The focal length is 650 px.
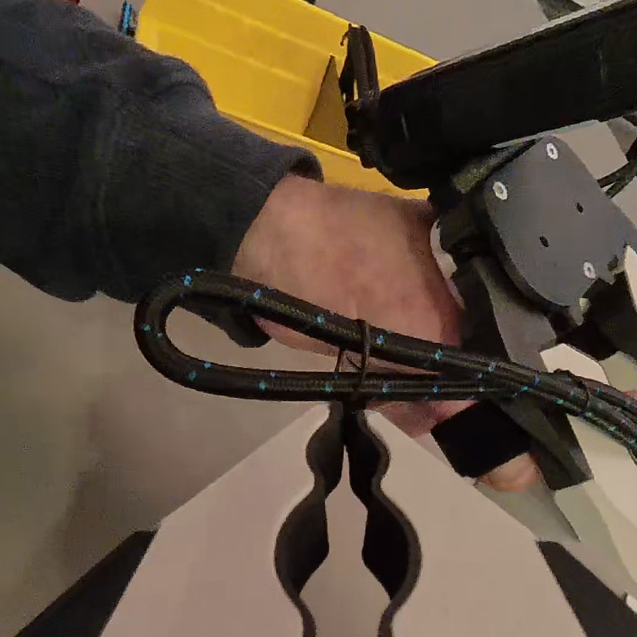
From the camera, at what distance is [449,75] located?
0.20 m

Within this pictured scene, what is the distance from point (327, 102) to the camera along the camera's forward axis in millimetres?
593

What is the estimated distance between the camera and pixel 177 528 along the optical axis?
9.2 centimetres

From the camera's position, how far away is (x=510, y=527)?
0.09 meters

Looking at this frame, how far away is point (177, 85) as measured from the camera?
0.27m

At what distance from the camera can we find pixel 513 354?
0.610 feet

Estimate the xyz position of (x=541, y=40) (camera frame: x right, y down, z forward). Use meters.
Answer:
(0.056, -0.065, 0.182)

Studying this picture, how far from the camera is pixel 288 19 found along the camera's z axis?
0.58m

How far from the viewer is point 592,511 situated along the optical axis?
7.23 inches

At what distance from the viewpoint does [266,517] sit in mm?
94
